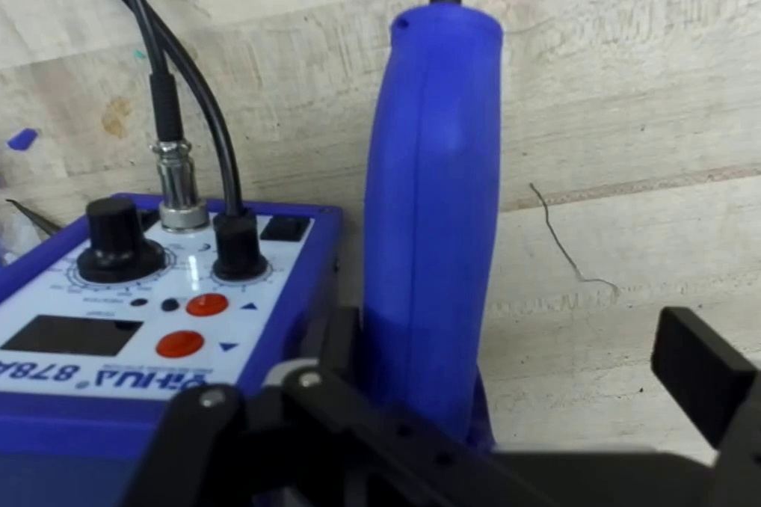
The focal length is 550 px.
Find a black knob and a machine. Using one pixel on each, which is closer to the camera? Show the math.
Black knob: pixel (114, 244), depth ≈ 17.3 cm
Machine: pixel (119, 419), depth ≈ 12.1 cm
Compare the depths: 12.1 < 17.3
Closer to the camera: machine
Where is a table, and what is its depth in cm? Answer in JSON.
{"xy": [718, 239], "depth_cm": 24.1}
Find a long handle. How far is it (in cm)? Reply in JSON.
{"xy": [430, 217], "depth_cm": 14.1}
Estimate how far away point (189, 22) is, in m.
0.209
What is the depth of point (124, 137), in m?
0.231
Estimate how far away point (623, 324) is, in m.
0.263
